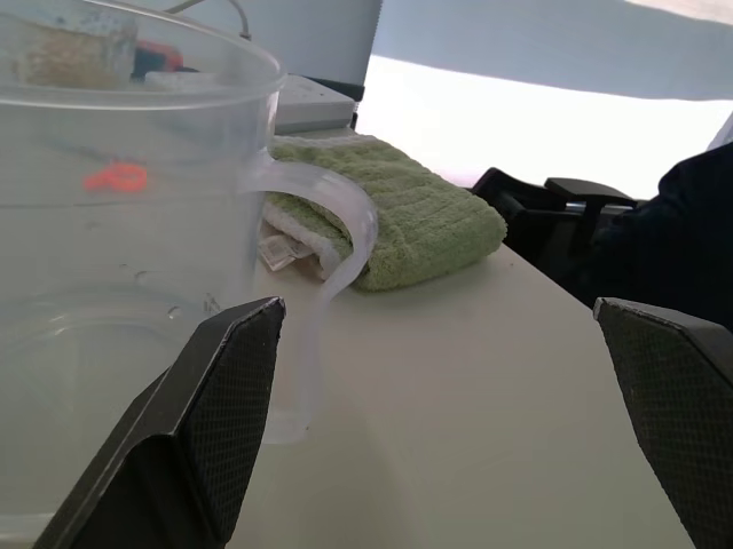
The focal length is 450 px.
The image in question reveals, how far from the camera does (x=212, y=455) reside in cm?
6.4

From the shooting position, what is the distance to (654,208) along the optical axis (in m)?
0.782

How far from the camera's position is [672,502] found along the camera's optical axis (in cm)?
7.5

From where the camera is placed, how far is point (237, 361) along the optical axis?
7.3cm

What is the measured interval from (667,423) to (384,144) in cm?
30.5

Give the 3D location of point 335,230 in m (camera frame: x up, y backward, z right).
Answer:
(0.023, -0.239, -0.013)

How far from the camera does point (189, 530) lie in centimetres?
6.2

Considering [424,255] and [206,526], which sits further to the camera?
[424,255]

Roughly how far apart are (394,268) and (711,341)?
0.177 m

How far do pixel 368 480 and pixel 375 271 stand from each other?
111 mm

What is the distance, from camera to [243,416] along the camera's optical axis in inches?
2.93

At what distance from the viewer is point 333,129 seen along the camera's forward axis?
470 millimetres

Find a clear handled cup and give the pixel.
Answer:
(127, 217)

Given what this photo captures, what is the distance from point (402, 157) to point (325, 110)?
0.481 feet

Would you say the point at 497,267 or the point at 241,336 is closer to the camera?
the point at 241,336

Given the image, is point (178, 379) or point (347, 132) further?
point (347, 132)

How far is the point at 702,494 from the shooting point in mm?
68

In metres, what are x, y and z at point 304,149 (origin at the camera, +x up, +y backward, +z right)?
(0.083, -0.298, -0.037)
